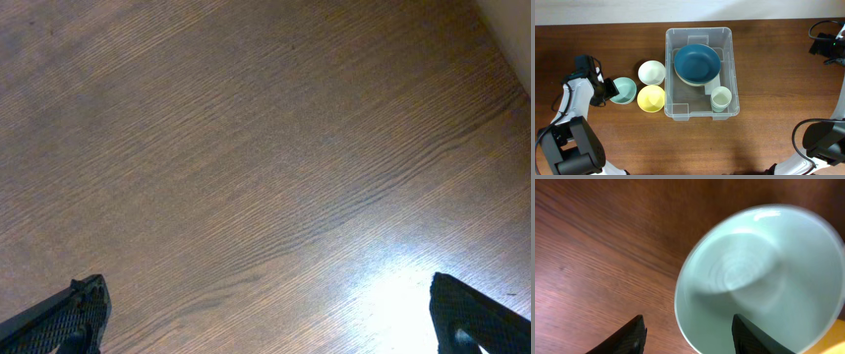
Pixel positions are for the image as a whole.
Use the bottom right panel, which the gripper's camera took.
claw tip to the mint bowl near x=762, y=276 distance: 9.7 centimeters
